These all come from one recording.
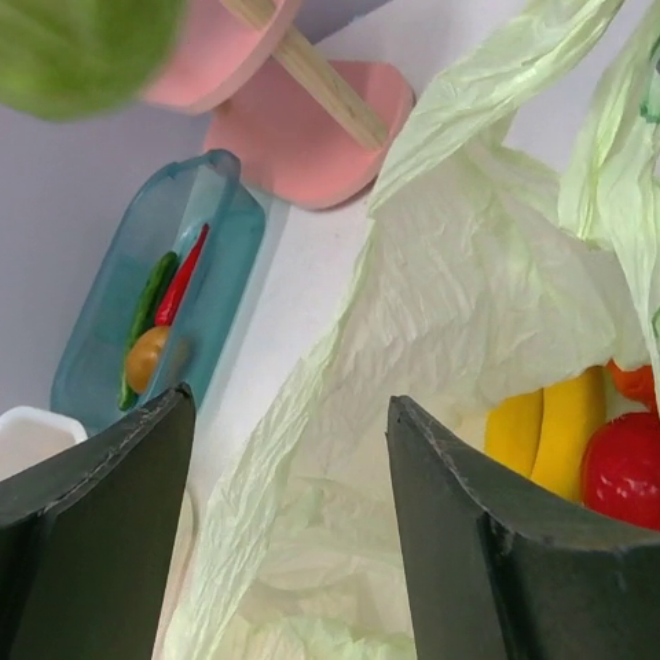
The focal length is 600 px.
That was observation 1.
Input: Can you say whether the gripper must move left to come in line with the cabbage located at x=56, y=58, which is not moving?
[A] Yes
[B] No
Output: A
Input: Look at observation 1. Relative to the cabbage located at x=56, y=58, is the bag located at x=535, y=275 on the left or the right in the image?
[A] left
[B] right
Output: B
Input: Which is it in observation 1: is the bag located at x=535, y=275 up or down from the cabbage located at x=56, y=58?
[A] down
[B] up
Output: A
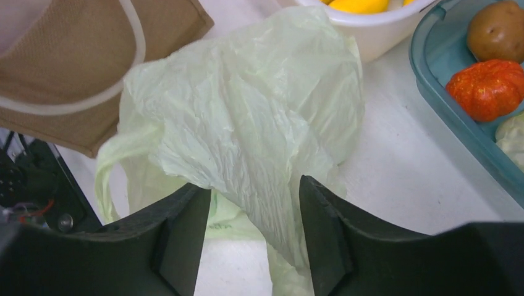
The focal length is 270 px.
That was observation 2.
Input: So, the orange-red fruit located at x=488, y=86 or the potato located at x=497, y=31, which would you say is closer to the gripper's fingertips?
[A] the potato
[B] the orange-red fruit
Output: B
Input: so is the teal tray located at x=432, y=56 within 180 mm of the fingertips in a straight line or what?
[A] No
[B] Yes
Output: A
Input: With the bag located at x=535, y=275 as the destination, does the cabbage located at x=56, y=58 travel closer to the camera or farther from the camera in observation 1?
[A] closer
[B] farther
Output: B
